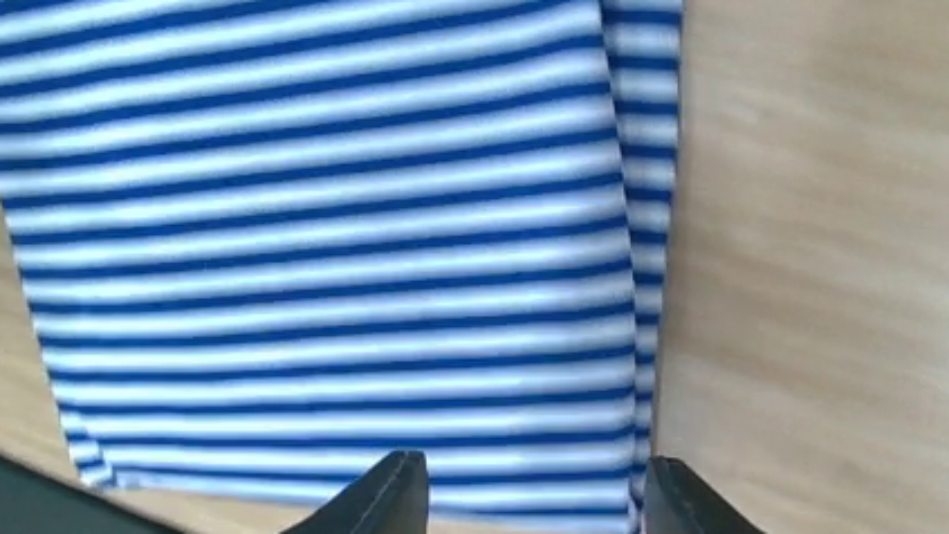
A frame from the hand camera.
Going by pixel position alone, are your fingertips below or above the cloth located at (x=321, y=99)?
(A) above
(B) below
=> B
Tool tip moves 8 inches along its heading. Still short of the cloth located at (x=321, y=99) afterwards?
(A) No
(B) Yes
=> A
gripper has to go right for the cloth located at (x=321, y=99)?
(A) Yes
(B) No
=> B
